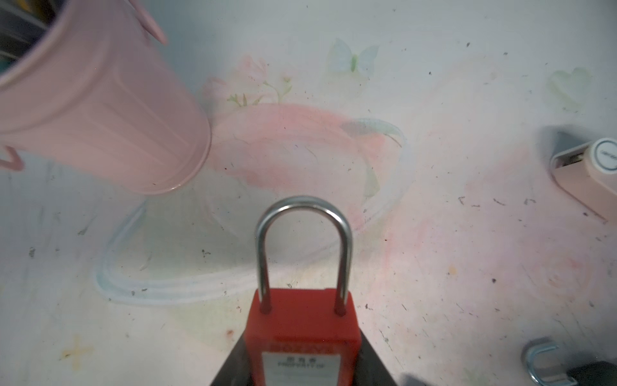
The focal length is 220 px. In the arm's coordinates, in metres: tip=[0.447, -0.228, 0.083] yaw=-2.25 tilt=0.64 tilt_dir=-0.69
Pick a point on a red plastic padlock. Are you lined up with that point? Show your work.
Red plastic padlock: pixel (303, 339)
Where the gripper would land if lowered straight down: (298, 336)
Error right in the picture ≈ 0.002 m
Error up in the picture ≈ 0.008 m
Picture right, in the arm's axes = (cos(yaw), sin(yaw)) = (cos(-2.25), sin(-2.25)) = (-0.628, -0.778)
Picture up, in the arm's axes = (-sin(yaw), cos(yaw)) = (0.778, -0.628)
Move = error right × picture right + error up × picture up = 0.002 × (-0.628, -0.778) + 0.008 × (0.778, -0.628) = (0.005, -0.007) m
New position = tip + move = (0.447, -0.228) + (0.005, -0.007) = (0.452, -0.235) m
Distance to move = √(0.005² + (-0.007)²) = 0.009 m
Lined up (within 0.02 m)? 0.009 < 0.02, so yes
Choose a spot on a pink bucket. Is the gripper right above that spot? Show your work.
Pink bucket: pixel (97, 107)
Where the gripper would land if lowered straight down: (298, 336)
Error right in the picture ≈ -0.090 m
Error up in the picture ≈ 0.093 m
Picture right, in the arm's axes = (cos(yaw), sin(yaw)) = (cos(-2.25), sin(-2.25)) = (-0.628, -0.778)
Picture up, in the arm's axes = (-sin(yaw), cos(yaw)) = (0.778, -0.628)
Move = error right × picture right + error up × picture up = -0.090 × (-0.628, -0.778) + 0.093 × (0.778, -0.628) = (0.129, 0.012) m
New position = tip + move = (0.447, -0.228) + (0.129, 0.012) = (0.576, -0.216) m
Distance to move = √(0.129² + 0.012²) = 0.130 m
Lined up (within 0.02 m)? 0.130 ≥ 0.02, so no
